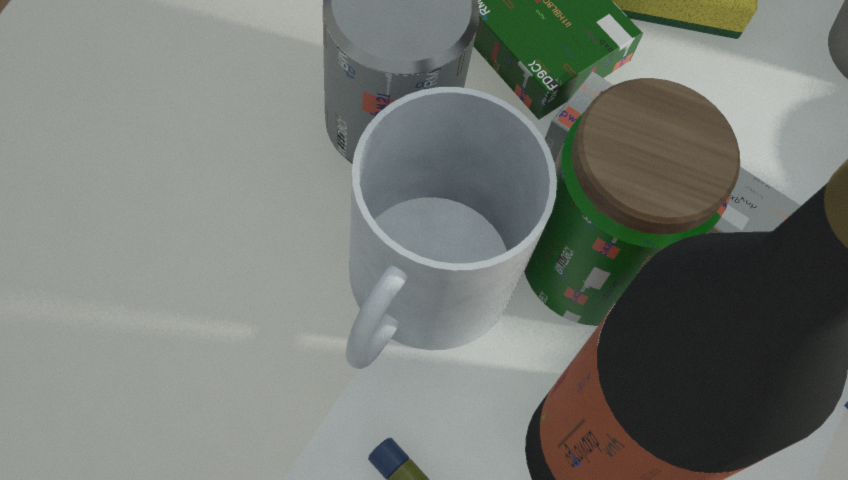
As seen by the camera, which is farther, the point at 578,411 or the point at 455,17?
the point at 455,17

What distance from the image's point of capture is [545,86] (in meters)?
0.548

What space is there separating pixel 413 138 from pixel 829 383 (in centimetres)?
23.7

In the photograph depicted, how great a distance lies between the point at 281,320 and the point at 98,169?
13.3 centimetres

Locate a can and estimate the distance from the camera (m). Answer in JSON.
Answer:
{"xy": [389, 57], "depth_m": 0.452}

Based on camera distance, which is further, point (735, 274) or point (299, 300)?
point (299, 300)

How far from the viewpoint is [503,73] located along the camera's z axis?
0.577m

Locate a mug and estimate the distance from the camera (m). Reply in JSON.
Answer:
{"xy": [443, 208], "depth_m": 0.541}

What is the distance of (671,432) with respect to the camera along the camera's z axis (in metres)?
0.322

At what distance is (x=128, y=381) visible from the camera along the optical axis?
494mm

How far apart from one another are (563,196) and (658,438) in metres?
0.138

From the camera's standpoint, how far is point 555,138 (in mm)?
543

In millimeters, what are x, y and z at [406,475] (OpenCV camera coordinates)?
(-8, 112, 471)

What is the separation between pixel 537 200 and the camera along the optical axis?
18.03 inches

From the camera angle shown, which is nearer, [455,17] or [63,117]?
[455,17]

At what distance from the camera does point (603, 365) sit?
1.150ft

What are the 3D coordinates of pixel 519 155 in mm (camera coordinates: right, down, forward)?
(45, -39, 464)

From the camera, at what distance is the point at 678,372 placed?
306mm

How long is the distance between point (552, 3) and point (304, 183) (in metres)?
0.177
